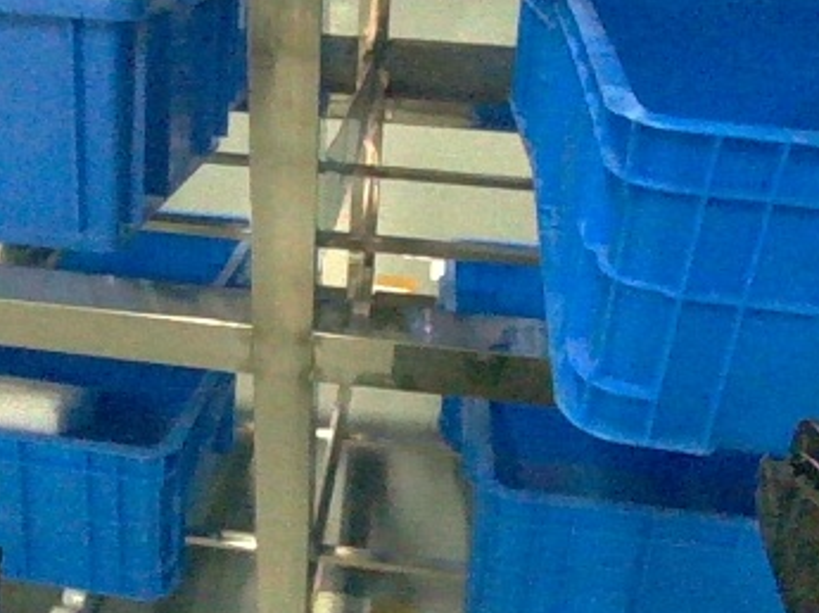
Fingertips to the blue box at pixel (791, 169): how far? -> Close to 344 mm.
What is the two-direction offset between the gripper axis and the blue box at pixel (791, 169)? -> It's 188 mm to the right and 106 mm down.
